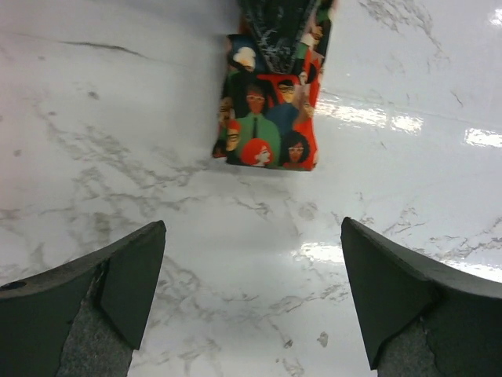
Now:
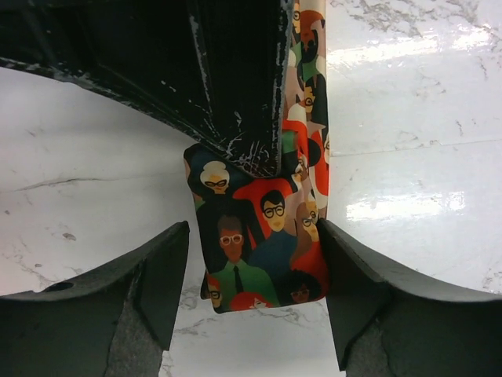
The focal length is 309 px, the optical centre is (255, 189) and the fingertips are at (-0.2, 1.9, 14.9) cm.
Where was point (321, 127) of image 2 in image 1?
[321, 57]
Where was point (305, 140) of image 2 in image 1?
[309, 62]
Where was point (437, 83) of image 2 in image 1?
[400, 65]
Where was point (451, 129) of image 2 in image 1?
[403, 98]
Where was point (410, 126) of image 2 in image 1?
[378, 87]
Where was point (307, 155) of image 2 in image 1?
[308, 73]
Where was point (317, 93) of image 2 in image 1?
[324, 33]
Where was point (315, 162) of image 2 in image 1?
[311, 81]
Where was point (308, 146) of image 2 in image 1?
[309, 67]
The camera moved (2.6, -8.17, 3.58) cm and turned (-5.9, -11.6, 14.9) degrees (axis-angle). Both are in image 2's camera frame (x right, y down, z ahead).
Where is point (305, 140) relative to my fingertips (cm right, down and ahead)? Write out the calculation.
In image 1: (309, 62)
Lens distortion: small
With the camera's turn undone = (309, 62) rotated by (5.9, 11.6, -14.9) degrees = (337, -3)
Disparity in y = -3 − 140 = -143 px
Pixels from centre = -3 − 189 = -192 px
Depth = (focal length × move down − pixels from centre × move ahead) / disparity = (309 × (-8.17) − (-192) × 3.58) / (-143) = (-2524.53 − (-687.36)) / (-143) = -1837.17 / (-143) = 12.8 cm
Right of the camera = (x − centre x) × depth / focal length = (305 − 255) × 12.8 / 309 = 2.1 cm
Down from the camera = (y − centre y) × depth / focal length = (140 − 189) × 12.8 / 309 = -2.0 cm
From the fingertips = (right, down, depth) − fingertips = (2.1, -2.0, 12.8) − (-0.2, 1.9, 14.9) = (2.3, -3.9, -2.1) cm
Between the fingers? no
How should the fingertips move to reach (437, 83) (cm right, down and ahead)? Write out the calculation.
In image 1: (400, 65)
Lens distortion: small
With the camera's turn undone = (400, 65) rotated by (5.9, 11.6, -14.9) degrees = (446, -40)
Disparity in y = -40 − 83 = -123 px
Pixels from centre = -40 − 189 = -229 px
Depth = (focal length × move down − pixels from centre × move ahead) / disparity = (309 × (-8.17) − (-229) × 3.58) / (-123) = (-2524.53 − (-819.82)) / (-123) = -1704.71 / (-123) = 13.9 cm
Right of the camera = (x − centre x) × depth / focal length = (437 − 255) × 13.9 / 309 = 8.2 cm
Down from the camera = (y − centre y) × depth / focal length = (83 − 189) × 13.9 / 309 = -4.8 cm
From the fingertips = (right, down, depth) − fingertips = (8.2, -4.8, 13.9) − (-0.2, 1.9, 14.9) = (8.4, -6.7, -1.0) cm
Between the fingers? no
